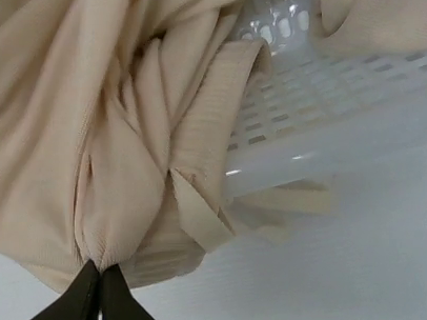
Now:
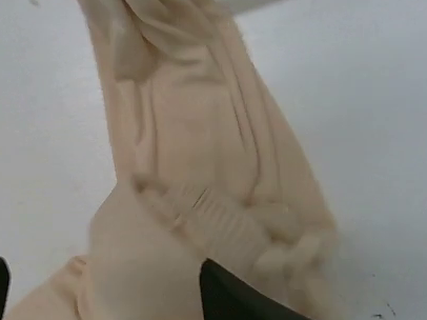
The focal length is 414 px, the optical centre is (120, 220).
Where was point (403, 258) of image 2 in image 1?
out of view
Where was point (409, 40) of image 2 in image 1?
out of view
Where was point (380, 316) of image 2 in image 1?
out of view
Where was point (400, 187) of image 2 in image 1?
out of view
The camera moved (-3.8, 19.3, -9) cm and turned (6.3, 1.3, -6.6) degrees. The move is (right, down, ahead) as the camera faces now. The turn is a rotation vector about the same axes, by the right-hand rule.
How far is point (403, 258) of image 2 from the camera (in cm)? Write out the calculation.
Match in image 1: out of view, so can't triangulate
Depth ~ 34.4 cm
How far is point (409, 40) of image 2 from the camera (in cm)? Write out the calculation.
Match in image 1: out of view, so can't triangulate
Depth ~ 31.5 cm
